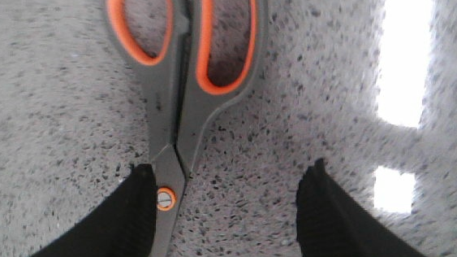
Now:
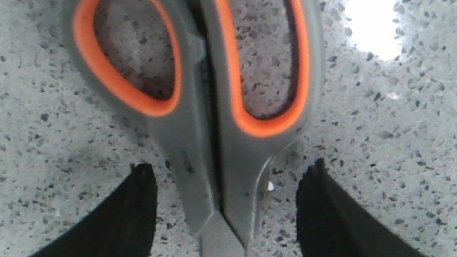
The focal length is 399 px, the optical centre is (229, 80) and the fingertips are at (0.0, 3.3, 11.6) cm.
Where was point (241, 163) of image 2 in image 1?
[194, 110]
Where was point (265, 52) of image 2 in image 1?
[230, 40]
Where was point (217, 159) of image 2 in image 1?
[180, 107]
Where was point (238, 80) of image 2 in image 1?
[205, 52]
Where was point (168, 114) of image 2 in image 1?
[153, 65]
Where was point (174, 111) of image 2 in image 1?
[157, 63]
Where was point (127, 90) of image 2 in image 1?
[132, 46]
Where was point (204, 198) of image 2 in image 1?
[164, 131]
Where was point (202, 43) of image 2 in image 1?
[187, 22]
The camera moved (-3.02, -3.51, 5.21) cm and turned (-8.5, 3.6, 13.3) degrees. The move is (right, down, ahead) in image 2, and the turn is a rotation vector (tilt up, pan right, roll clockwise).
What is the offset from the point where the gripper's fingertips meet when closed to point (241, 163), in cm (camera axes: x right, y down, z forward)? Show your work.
Match in image 1: (194, 110)
Lens distortion: small
Corrected for the turn = (194, 110) rotated by (8.5, -3.6, -13.3) degrees = (170, 61)
Parallax in y = 61 - 163 = -102 px
Pixels from centre = 61 - 80 = -19 px
Depth = (focal length * move down - pixels from centre * move ahead) / parallax = (399 * (-3.51) - (-19) * 5.21) / (-102) = (-1400.49 - (-98.99)) / (-102) = -1301.5 / (-102) = 12.8 cm
Right of the camera = (x - centre x) * depth / focal length = (241 - 229) * 12.8 / 399 = 0.4 cm
Down from the camera = (y - centre y) * depth / focal length = (163 - 80) * 12.8 / 399 = 2.7 cm
Offset = (right, down, depth) - fingertips = (0.4, 2.7, 12.8) - (0.0, 3.3, 11.6) = (0.4, -0.6, 1.2) cm
Would closing now pinch that exact spot? maybe
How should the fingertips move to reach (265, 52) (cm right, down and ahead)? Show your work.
Match in image 1: (230, 40)
Lens distortion: small
Corrected for the turn = (230, 40) rotated by (8.5, -3.6, -13.3) degrees = (188, -17)
Parallax in x = 188 - 265 = -77 px
Pixels from centre = 188 - 229 = -41 px
Depth = (focal length * move right - pixels from centre * move ahead) / parallax = (399 * (-3.02) - (-41) * 5.21) / (-77) = (-1204.98 - (-213.61)) / (-77) = -991.37 / (-77) = 12.9 cm
Right of the camera = (x - centre x) * depth / focal length = (265 - 229) * 12.9 / 399 = 1.2 cm
Down from the camera = (y - centre y) * depth / focal length = (52 - 80) * 12.9 / 399 = -0.9 cm
Offset = (right, down, depth) - fingertips = (1.2, -0.9, 12.9) - (0.0, 3.3, 11.6) = (1.2, -4.2, 1.3) cm
Would closing now pinch that exact spot? no
